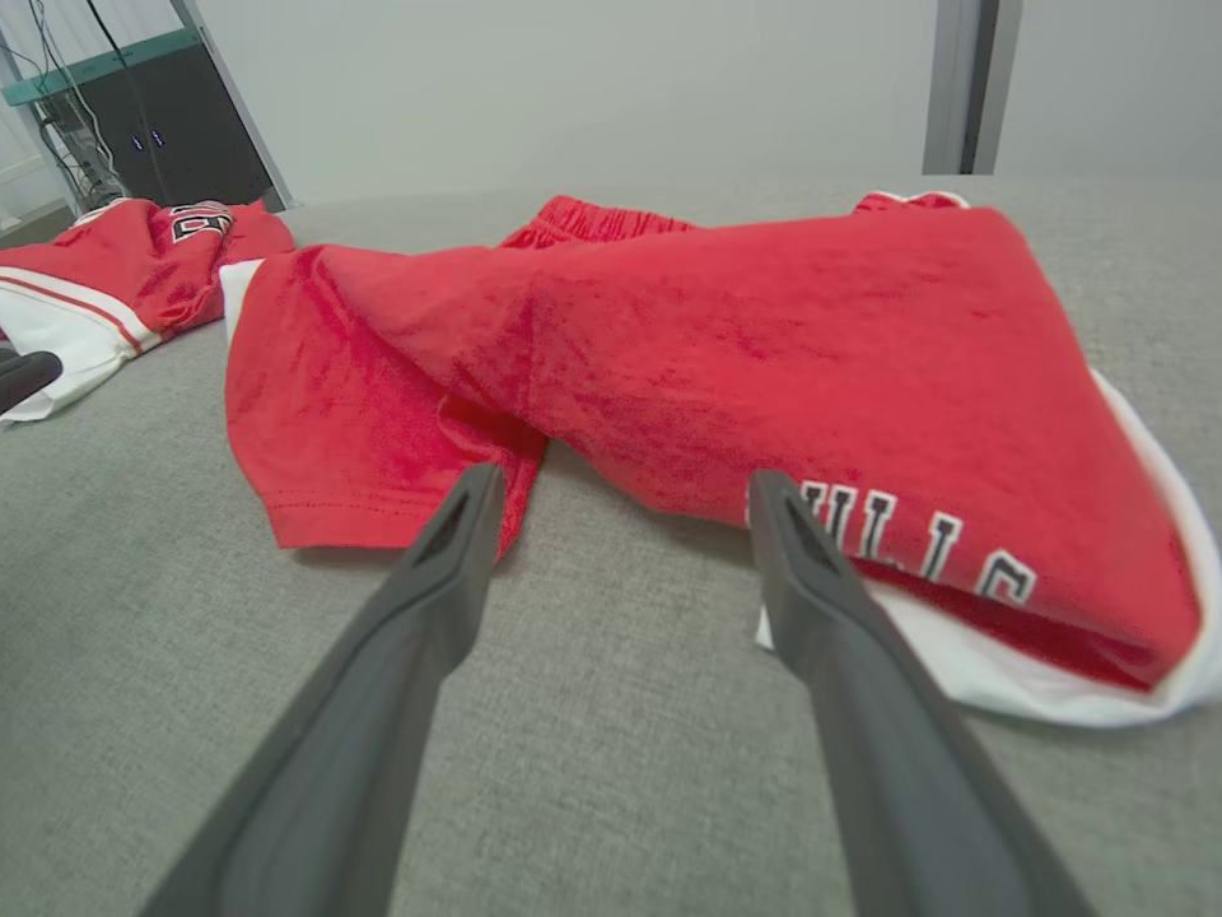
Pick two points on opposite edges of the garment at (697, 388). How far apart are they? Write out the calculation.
Real size ≈ 31.4 cm
Endpoints: (224, 278), (1195, 504)
Size in pixels = √((1195 − 224)² + (504 − 278)²) = 997 px
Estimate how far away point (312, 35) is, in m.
0.798
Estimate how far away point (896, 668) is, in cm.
7.0
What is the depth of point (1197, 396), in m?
0.177
